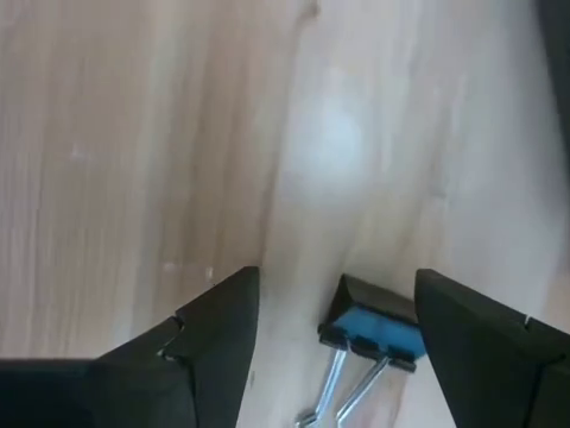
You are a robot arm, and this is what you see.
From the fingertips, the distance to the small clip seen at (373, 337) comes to 0.02 metres.
